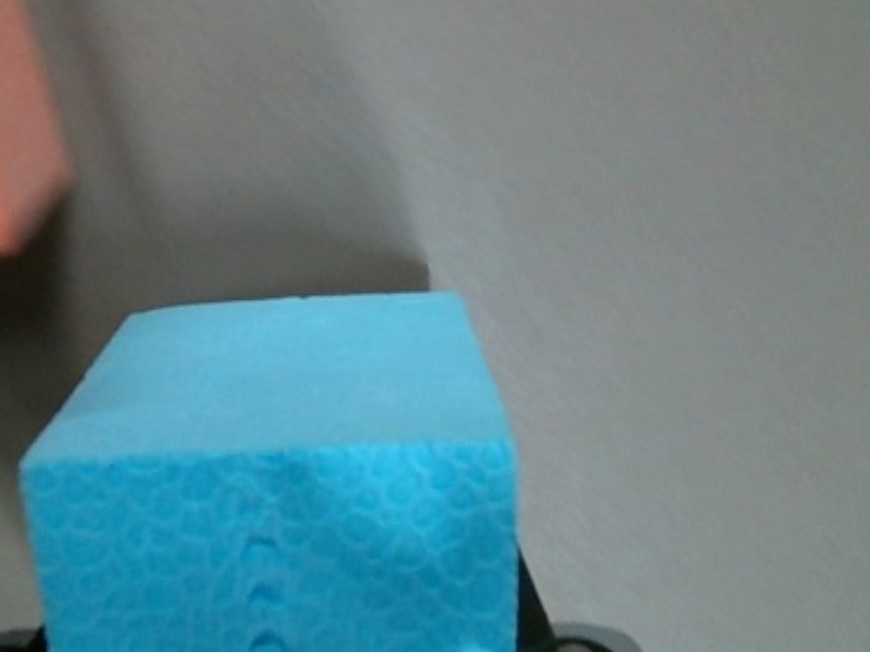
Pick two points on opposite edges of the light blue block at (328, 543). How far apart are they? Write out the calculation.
Actual size ≈ 5.6 cm
Edges: (33, 543), (515, 543)
Size in the image = 515 − 33 = 482 px
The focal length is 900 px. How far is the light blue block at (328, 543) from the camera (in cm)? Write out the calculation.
Distance from the camera = focal length × actual size / size in the image = 900 × 5.6 / 482 = 10.5 cm
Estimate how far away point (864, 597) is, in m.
0.209
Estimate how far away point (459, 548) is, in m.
0.106
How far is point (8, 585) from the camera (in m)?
0.166
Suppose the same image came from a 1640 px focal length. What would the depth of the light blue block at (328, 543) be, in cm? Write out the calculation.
Distance from the camera = focal length × actual size / size in the image = 1640 × 5.6 / 482 = 19.1 cm
